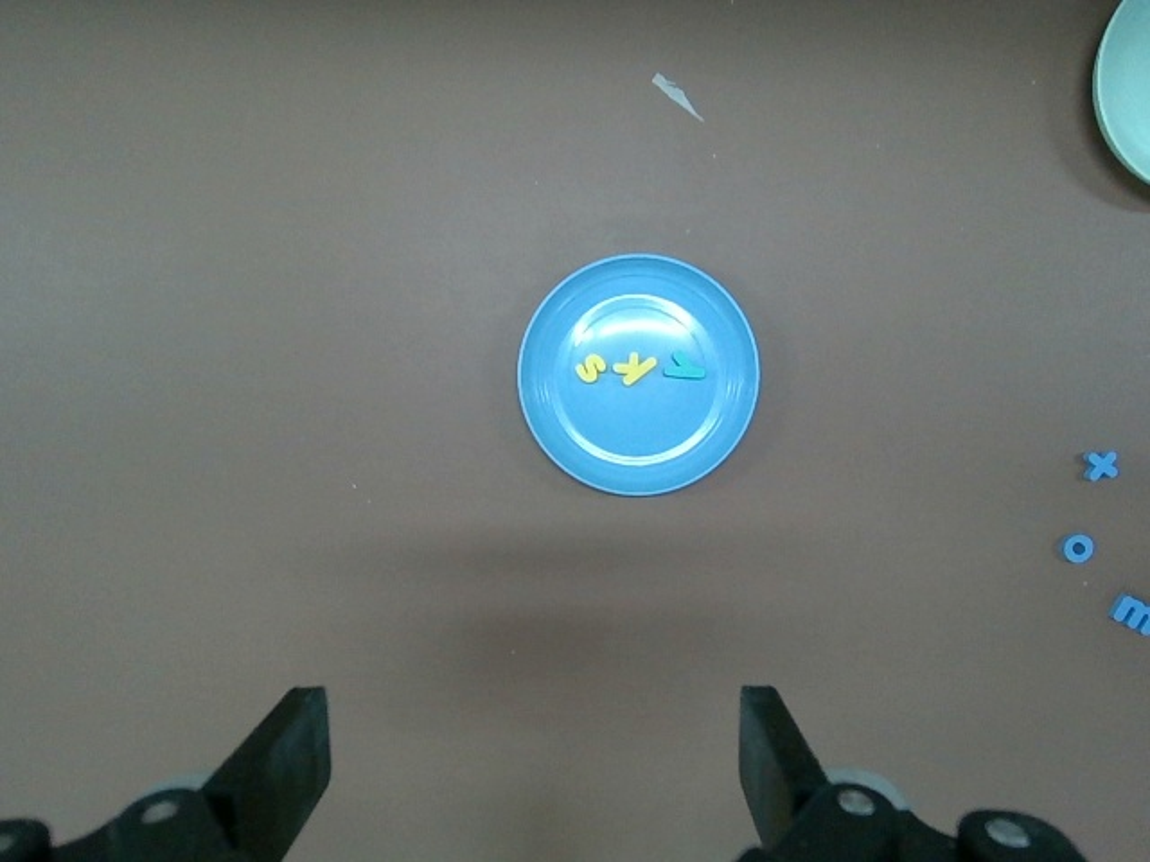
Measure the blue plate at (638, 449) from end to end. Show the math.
Actual size: about 19.7 cm
Edges: (525, 338), (752, 413)
Size in pixels = sqrt((752 - 525)^2 + (413 - 338)^2) = 239 px
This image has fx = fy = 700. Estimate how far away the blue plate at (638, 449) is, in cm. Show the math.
Depth = focal length * actual size / size in pixels = 700 * 19.7 / 239 = 57.7 cm
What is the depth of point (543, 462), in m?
0.603
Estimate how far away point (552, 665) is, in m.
0.619
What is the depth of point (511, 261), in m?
0.588
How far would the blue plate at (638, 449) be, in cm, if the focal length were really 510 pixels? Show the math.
Depth = focal length * actual size / size in pixels = 510 * 19.7 / 239 = 42.0 cm
